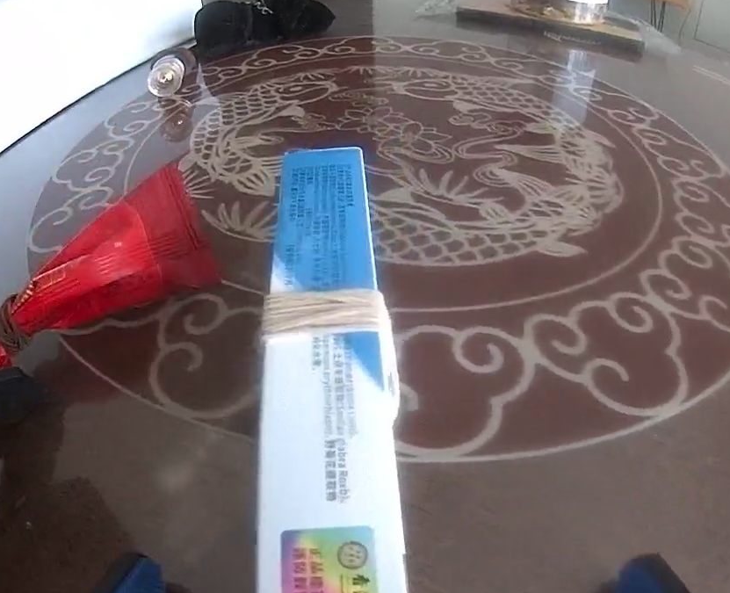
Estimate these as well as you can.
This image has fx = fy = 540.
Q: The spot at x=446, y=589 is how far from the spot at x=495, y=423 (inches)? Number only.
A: 1.8
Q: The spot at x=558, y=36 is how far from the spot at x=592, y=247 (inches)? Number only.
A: 11.7
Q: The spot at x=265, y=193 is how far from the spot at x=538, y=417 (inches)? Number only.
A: 5.5
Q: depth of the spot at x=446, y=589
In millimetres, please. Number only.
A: 103
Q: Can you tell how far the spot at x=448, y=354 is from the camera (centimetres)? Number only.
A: 15.1
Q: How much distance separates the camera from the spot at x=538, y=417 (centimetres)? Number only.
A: 13.4
